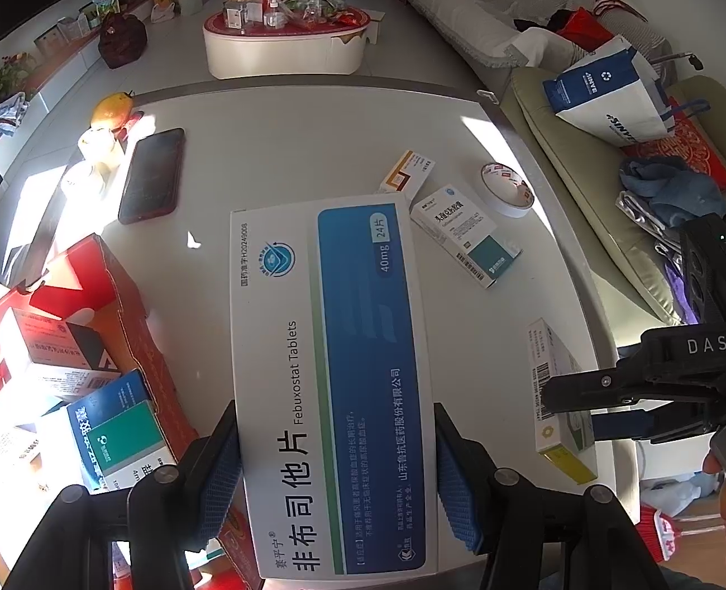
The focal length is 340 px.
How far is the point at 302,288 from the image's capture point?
104mm

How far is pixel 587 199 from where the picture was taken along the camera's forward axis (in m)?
0.671

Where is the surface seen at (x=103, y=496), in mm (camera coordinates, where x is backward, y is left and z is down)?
(-55, 63, 49)

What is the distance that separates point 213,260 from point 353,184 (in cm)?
16.8

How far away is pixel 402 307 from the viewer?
0.334 ft

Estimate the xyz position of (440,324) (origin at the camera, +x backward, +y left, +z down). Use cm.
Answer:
(-29.2, -6.7, 2.5)

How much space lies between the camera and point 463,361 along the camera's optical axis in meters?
0.279

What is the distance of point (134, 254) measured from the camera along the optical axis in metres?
0.280

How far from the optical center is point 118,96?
0.333 m

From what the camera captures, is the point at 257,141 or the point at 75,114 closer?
the point at 257,141

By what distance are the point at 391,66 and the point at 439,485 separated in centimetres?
183.7

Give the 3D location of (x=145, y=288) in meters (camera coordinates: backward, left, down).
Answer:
(-0.266, 0.196, -0.010)

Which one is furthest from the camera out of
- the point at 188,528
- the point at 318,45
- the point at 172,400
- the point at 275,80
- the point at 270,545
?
the point at 318,45

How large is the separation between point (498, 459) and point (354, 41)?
1463 millimetres

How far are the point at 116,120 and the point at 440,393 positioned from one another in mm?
521

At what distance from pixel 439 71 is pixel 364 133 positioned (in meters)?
1.554

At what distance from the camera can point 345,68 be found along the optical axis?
1229mm

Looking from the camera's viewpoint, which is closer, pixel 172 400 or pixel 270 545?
pixel 270 545

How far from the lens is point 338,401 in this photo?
0.094 metres

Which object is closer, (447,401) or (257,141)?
(447,401)

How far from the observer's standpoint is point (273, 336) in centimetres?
10.0

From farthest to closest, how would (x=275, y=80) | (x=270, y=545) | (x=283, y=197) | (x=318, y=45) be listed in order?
(x=318, y=45) > (x=275, y=80) > (x=283, y=197) > (x=270, y=545)

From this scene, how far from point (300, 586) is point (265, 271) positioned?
22.9 cm
